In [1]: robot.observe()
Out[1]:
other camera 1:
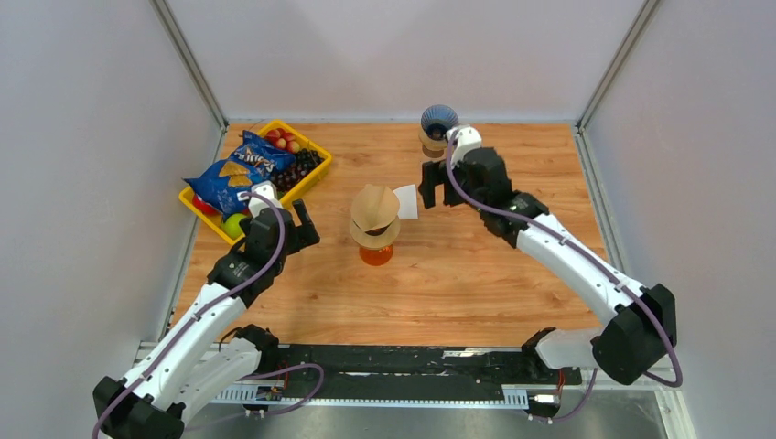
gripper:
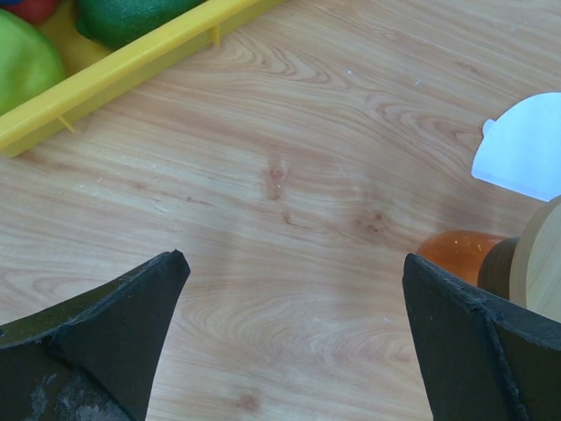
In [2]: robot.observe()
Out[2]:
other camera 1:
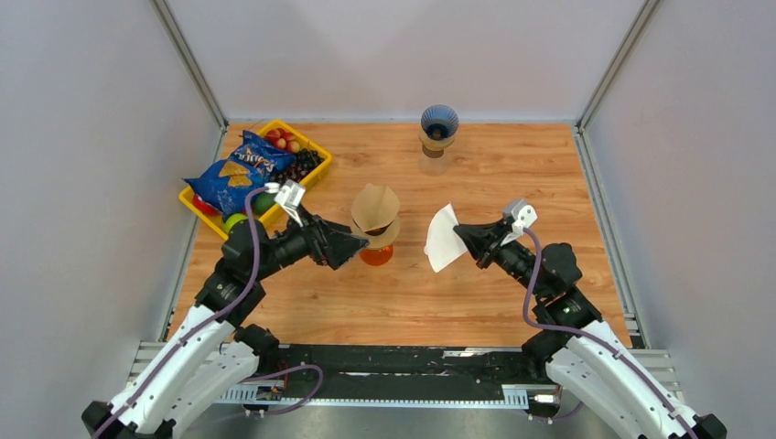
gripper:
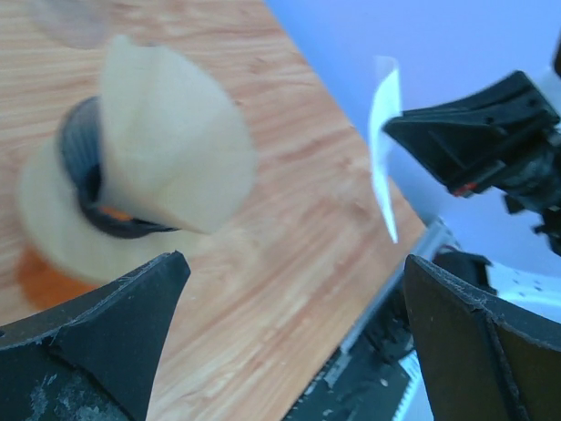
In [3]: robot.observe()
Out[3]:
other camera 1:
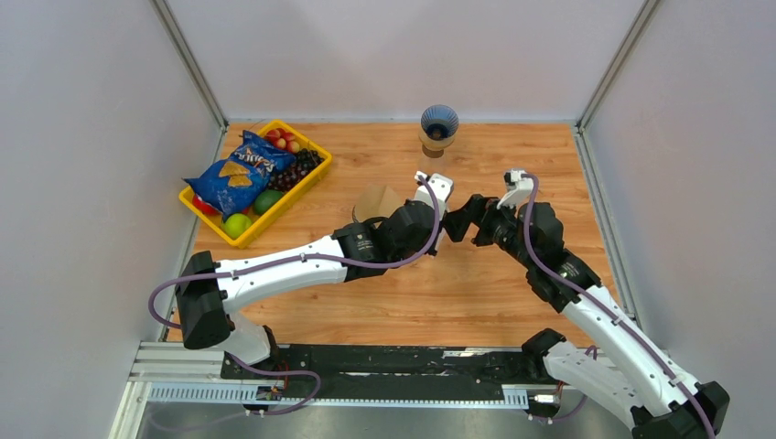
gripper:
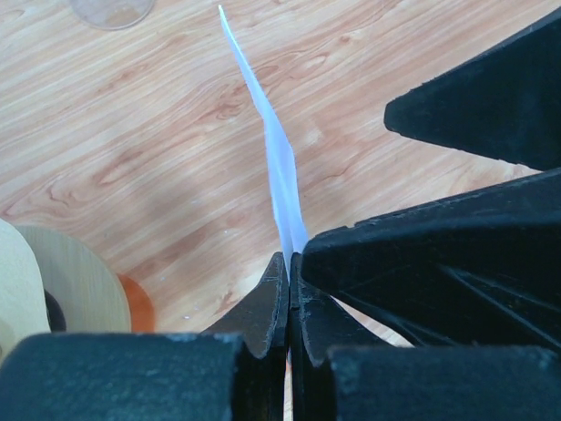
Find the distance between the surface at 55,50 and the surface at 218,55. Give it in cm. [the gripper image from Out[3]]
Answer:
15.8 centimeters
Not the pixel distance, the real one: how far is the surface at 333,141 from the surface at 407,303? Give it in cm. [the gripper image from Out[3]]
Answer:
31.5 centimeters
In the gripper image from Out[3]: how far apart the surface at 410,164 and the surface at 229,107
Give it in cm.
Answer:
18.8 centimeters
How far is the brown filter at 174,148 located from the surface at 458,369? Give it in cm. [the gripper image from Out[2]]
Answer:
16.1 centimeters
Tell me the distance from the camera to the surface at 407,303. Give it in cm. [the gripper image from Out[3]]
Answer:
8.8 centimeters
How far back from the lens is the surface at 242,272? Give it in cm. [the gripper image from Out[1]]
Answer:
30.1 centimeters
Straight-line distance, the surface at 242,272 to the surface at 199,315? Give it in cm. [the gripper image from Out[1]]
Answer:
4.4 centimeters
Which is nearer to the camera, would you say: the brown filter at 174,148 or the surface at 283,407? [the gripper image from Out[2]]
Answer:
The brown filter at 174,148
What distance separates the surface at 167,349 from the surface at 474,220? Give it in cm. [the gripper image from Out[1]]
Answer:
27.7 centimeters
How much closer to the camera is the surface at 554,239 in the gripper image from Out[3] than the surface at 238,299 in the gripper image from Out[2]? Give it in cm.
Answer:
39.5 centimeters
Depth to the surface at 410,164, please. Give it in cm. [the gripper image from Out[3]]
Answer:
38.9 centimeters
